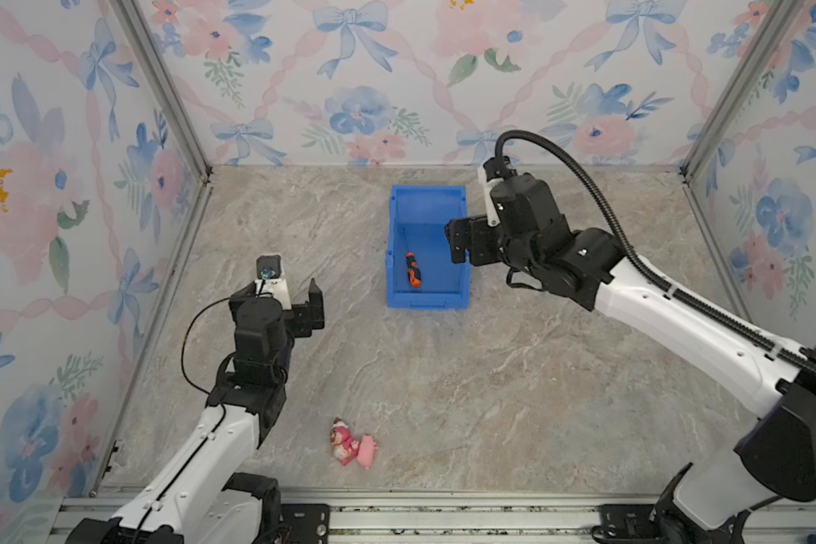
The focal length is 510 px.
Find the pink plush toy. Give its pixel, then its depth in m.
(349, 450), 0.799 m
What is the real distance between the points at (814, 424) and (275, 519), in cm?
63.1
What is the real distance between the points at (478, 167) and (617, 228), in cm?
73.8
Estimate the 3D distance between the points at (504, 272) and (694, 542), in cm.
52.8
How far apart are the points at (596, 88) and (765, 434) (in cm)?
80.7
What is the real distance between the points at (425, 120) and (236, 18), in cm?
43.7
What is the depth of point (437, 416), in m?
0.869
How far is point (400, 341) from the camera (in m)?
0.951
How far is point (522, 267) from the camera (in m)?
0.626
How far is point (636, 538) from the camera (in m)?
0.746
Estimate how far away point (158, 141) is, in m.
1.078
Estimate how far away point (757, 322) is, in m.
1.024
